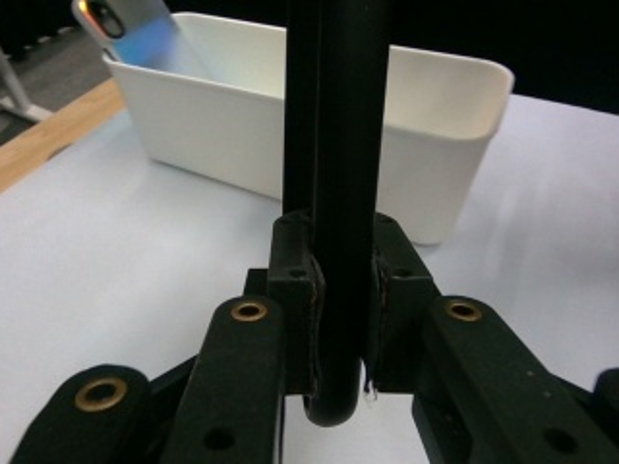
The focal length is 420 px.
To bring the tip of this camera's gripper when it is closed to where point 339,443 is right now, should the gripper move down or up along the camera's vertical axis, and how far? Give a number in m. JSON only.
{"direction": "down", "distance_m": 0.099}

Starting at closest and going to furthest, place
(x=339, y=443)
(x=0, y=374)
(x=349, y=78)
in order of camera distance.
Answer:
1. (x=349, y=78)
2. (x=339, y=443)
3. (x=0, y=374)

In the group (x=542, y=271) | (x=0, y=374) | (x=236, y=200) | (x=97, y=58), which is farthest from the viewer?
(x=97, y=58)

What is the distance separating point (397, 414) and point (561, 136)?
304mm

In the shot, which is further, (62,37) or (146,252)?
(62,37)

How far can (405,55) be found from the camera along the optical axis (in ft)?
0.969

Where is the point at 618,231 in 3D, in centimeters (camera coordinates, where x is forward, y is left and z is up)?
(30.8, -22.0, 0.1)

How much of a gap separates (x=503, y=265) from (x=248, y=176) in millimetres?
191

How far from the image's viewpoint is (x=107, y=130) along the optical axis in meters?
0.400

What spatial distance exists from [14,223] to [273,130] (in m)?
0.220

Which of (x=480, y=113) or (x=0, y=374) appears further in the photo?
(x=480, y=113)

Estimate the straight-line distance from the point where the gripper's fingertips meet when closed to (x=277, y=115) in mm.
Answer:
171

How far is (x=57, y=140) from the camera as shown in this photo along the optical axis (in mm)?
428

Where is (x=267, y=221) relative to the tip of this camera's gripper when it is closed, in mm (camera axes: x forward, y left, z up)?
(202, 36, 16)

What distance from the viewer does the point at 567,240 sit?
30.2 cm

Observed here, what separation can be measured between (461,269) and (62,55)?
224.8 centimetres

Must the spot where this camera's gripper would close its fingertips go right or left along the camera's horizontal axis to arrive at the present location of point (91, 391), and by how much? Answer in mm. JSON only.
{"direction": "left", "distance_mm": 34}

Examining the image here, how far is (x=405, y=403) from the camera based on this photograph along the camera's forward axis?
0.225 m

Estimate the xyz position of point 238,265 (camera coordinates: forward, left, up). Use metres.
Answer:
(0.287, 0.049, -0.023)

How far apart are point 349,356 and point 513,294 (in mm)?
224

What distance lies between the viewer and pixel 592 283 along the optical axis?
0.277 metres

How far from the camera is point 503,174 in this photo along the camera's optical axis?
0.349 metres

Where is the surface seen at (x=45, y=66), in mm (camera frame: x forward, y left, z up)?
(1851, 1203, 753)

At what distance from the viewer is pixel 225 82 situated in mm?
375

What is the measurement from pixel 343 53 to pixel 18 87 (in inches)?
73.11

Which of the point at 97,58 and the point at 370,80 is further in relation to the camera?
the point at 97,58

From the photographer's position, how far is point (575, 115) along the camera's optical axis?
406 mm
